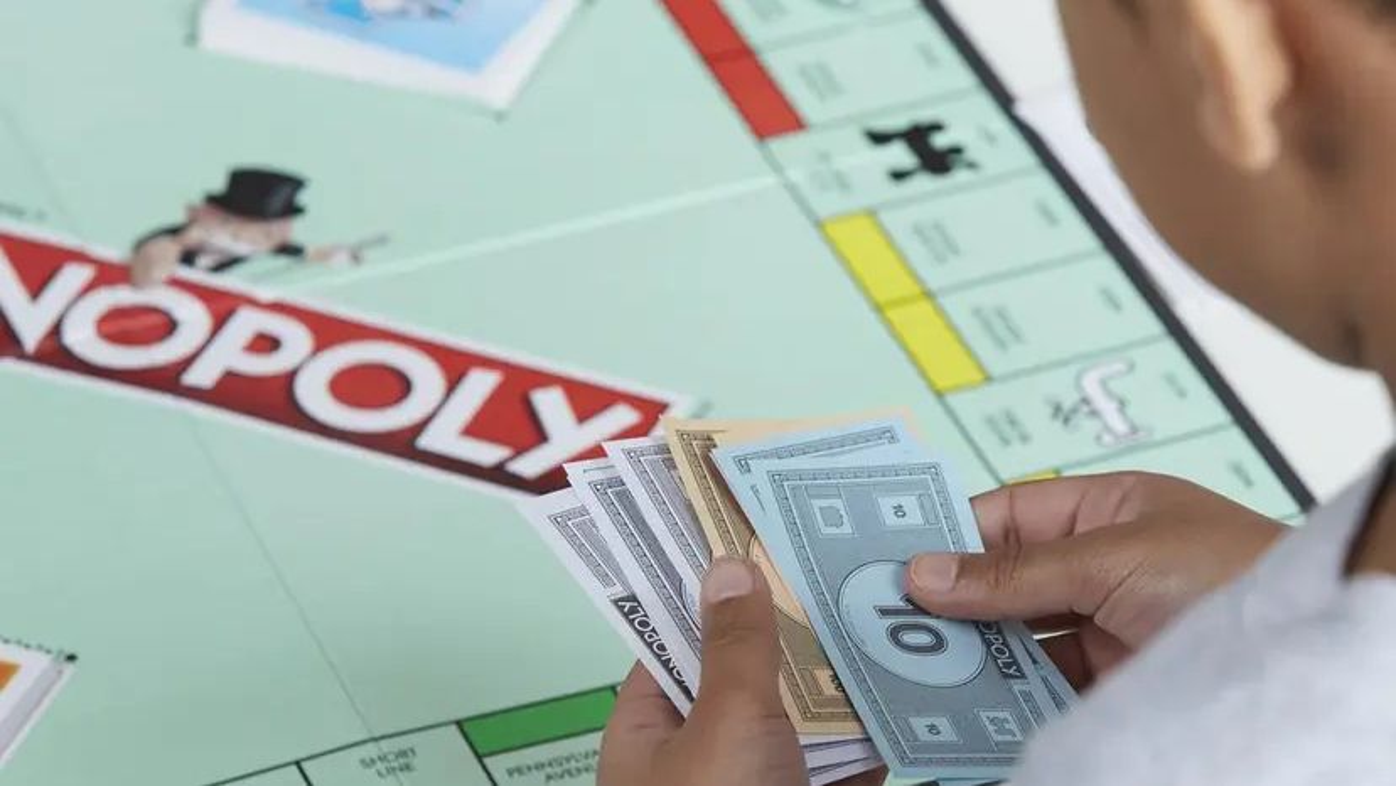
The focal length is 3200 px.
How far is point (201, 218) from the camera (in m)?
1.142
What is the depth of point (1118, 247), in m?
1.179
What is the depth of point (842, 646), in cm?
95.3
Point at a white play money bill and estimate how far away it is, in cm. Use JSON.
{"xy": [643, 562], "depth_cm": 95.5}
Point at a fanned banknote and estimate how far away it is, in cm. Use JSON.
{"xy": [742, 540], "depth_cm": 96.6}
